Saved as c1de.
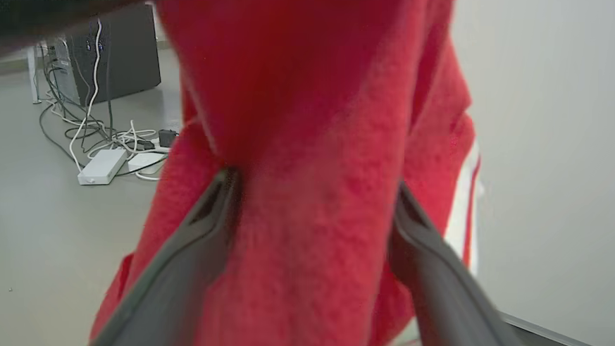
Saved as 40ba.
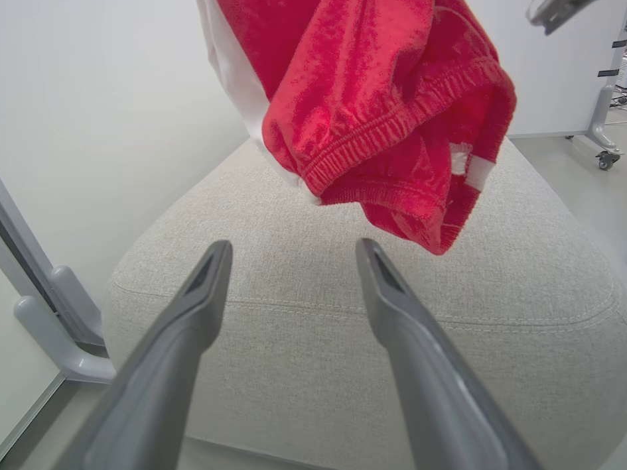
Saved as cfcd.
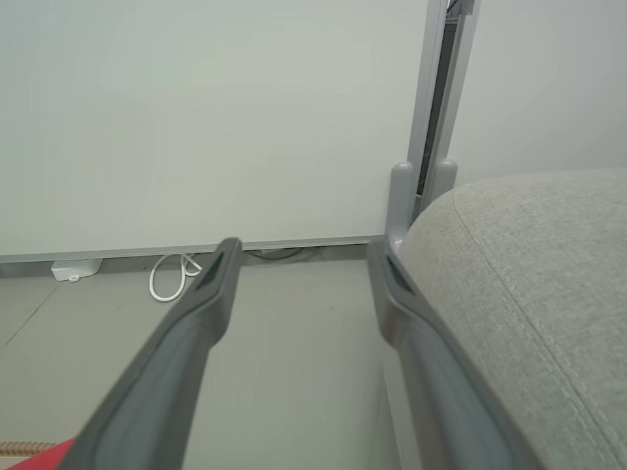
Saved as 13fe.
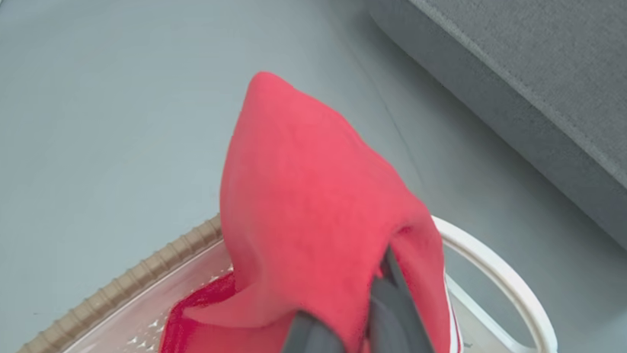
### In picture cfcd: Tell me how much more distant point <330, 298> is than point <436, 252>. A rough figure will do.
0.4 m

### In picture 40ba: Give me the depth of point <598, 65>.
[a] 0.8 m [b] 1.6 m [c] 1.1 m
c

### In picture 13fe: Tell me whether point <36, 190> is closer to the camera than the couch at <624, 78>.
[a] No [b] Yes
a

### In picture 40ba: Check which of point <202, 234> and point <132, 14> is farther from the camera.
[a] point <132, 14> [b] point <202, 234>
a

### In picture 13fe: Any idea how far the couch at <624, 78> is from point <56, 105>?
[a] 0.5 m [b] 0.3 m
a

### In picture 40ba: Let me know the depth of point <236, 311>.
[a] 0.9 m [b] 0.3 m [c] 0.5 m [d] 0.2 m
b

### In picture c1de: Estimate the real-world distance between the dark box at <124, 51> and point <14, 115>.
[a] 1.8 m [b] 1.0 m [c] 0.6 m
c

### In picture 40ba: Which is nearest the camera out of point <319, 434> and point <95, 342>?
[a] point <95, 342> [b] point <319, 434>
b

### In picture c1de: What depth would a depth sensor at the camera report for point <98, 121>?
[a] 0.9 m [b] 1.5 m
b

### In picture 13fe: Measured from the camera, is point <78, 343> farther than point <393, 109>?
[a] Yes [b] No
b

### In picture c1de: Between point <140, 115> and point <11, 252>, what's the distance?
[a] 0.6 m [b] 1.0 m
b

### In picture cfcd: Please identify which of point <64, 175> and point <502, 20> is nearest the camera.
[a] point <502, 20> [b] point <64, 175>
a

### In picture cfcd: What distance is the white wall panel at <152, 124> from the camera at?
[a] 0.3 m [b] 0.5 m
b

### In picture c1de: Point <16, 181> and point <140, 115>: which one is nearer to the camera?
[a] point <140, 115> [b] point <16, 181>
b

